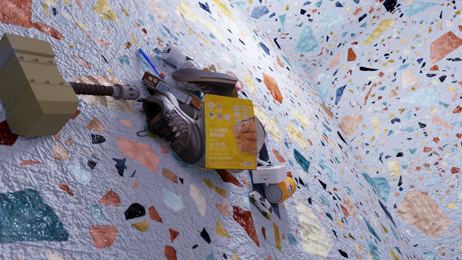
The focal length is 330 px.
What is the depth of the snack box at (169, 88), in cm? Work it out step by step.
Endpoints: (142, 76), (201, 107)
Real span ≈ 21.6 cm
Apparent span = √((201 − 142)² + (107 − 76)²) = 67 px
Distance from the camera = focal length × real span ÷ apparent span = 330 × 21.6 ÷ 67 = 106.4 cm
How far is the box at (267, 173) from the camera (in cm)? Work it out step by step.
Endpoints: (252, 175), (286, 173)
Real span ≈ 12.5 cm
Apparent span = √((286 − 252)² + (175 − 173)²) = 34 px
Distance from the camera = focal length × real span ÷ apparent span = 330 × 12.5 ÷ 34 = 121.3 cm
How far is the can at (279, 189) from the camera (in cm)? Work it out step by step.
Endpoints: (266, 197), (295, 184)
Real span ≈ 12.1 cm
Apparent span = √((295 − 266)² + (197 − 184)²) = 32 px
Distance from the camera = focal length × real span ÷ apparent span = 330 × 12.1 ÷ 32 = 124.8 cm
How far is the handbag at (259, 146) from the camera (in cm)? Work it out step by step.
Endpoints: (262, 121), (236, 173)
Real span ≈ 19.0 cm
Apparent span = √((262 − 236)² + (173 − 121)²) = 58 px
Distance from the camera = focal length × real span ÷ apparent span = 330 × 19.0 ÷ 58 = 108.1 cm
